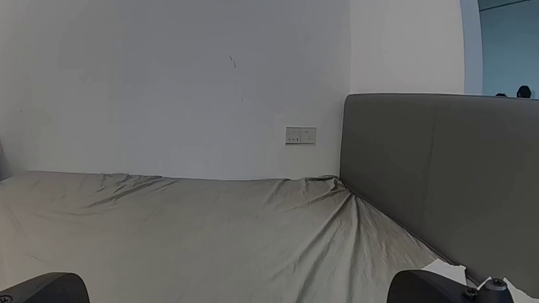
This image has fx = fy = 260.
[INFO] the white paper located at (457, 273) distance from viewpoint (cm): 51.4
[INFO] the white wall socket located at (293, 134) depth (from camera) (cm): 146.4
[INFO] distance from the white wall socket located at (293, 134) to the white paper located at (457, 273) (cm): 108.1
